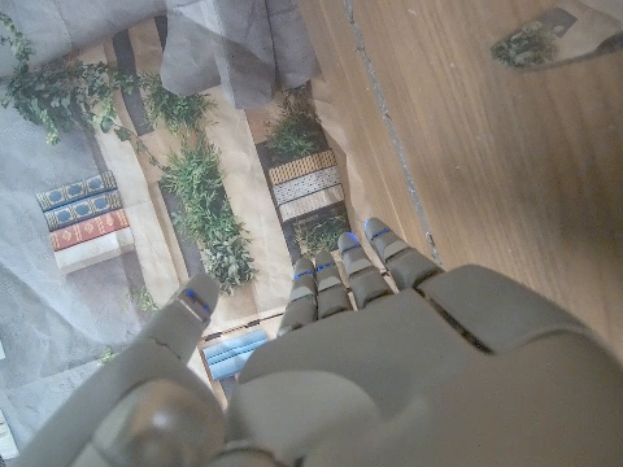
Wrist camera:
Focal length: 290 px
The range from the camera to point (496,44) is 108 mm.
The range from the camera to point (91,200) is 530 mm.
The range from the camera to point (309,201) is 519 mm.
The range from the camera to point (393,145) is 272 mm.
